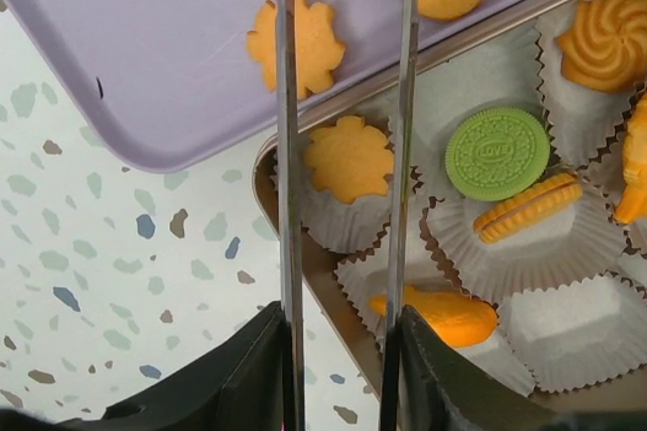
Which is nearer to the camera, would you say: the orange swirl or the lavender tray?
the orange swirl
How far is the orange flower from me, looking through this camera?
22.4 cm
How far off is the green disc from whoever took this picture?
20.3 cm
